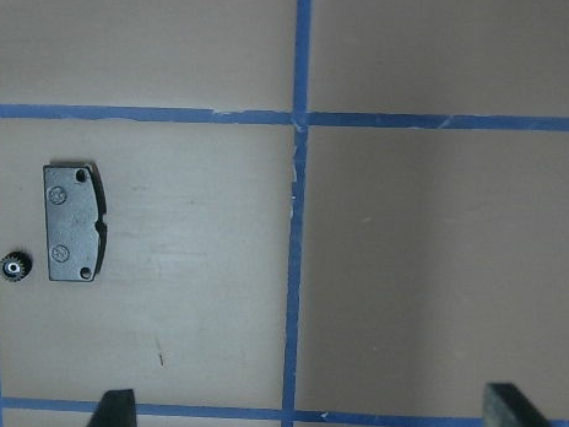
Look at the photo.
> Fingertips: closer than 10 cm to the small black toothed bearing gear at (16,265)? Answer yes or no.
No.
